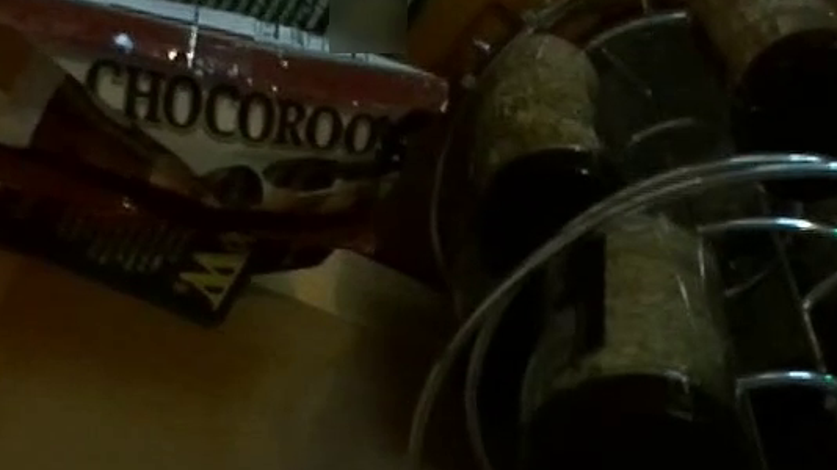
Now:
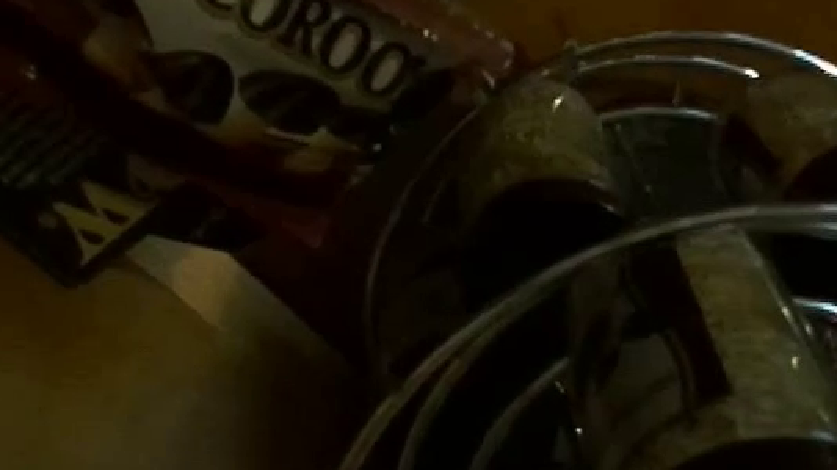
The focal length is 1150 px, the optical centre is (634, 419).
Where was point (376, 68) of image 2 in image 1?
[353, 135]
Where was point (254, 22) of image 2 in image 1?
[253, 136]
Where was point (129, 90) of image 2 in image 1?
[194, 198]
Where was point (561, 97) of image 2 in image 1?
[541, 52]
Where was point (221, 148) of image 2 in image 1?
[272, 213]
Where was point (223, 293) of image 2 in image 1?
[335, 282]
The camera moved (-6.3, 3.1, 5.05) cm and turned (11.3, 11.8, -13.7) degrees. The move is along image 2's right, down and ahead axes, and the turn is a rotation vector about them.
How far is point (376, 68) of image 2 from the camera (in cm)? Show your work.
In image 1: (353, 135)
Lens distortion: small
With the camera's turn undone = (353, 135) rotated by (-11.3, -11.8, 13.7) degrees = (155, 266)
Parallax in x = 155 - 376 = -221 px
Pixels from centre = 155 - 634 = -479 px
Depth = (focal length * move right - pixels from centre * move ahead) / parallax = (1150 * (-6.3) - (-479) * 5.05) / (-221) = (-7245 - (-2418.95)) / (-221) = -4826.05 / (-221) = 21.8 cm
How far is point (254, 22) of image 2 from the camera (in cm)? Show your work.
In image 1: (253, 136)
Lens distortion: small
With the camera's turn undone = (253, 136) rotated by (-11.3, -11.8, 13.7) degrees = (47, 238)
Parallax in y = 238 - 22 = 216 px
Pixels from centre = 238 - 419 = -181 px
Depth = (focal length * move down - pixels from centre * move ahead) / parallax = (1150 * 3.1 - (-181) * 5.05) / 216 = (3565 - (-914.05)) / 216 = 4479.05 / 216 = 20.7 cm
